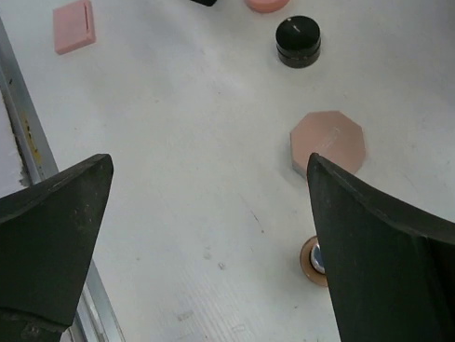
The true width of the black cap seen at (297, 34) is 4.4 centimetres.
